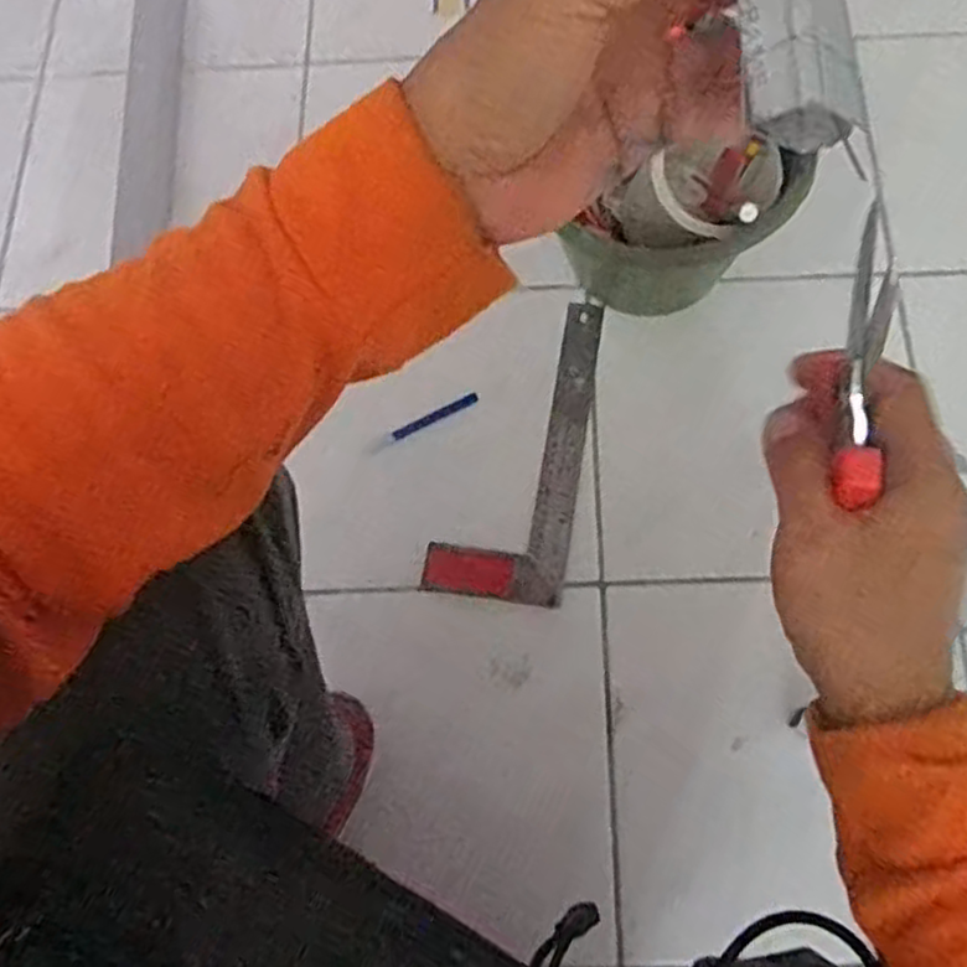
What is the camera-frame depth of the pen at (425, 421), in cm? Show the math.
Opposite edges: (383, 442), (478, 395)
Physical size parallel to the image plane ≈ 10.0 cm
Apparent size = √((478 - 383)² + (442 - 395)²) = 106 px
Focal length ≈ 870 px
Distance from the camera = focal length × physical size / apparent size = 870 × 10.0 / 106 = 82.1 cm
